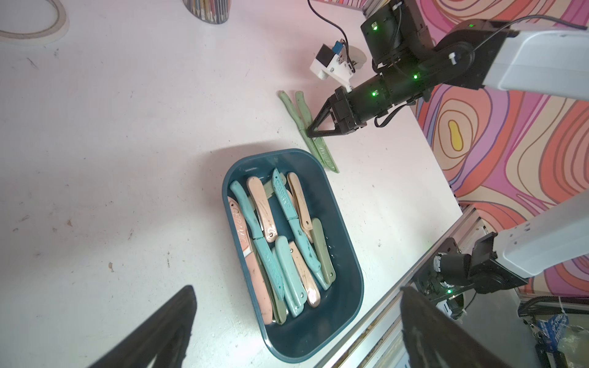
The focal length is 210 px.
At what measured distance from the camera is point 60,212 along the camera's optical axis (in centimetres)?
22.5

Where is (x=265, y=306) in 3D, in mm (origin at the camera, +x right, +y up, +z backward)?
(-40, -154, -270)

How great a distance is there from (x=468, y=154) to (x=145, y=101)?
2.639 feet

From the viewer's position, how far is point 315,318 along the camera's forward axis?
29.6cm

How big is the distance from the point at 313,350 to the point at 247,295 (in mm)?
105

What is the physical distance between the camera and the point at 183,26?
364mm

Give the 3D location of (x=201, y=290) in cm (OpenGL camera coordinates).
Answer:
(-12.1, -13.1, -26.2)

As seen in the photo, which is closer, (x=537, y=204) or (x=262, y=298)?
(x=262, y=298)

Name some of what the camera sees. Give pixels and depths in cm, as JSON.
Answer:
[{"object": "pale green fruit knife", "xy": [322, 149], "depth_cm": 41.9}, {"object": "storage box", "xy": [318, 335], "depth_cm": 26.4}]

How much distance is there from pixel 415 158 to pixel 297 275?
1.548 feet

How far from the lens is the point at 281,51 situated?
46.0 centimetres

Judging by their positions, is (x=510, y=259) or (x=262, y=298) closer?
(x=262, y=298)

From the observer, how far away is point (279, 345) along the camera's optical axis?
244 millimetres

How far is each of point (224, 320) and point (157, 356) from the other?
22.7 cm

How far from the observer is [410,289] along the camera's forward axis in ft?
0.29

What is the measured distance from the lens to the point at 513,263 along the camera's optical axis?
13.46 inches

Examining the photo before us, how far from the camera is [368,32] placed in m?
0.29

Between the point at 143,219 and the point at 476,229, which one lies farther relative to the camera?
the point at 476,229
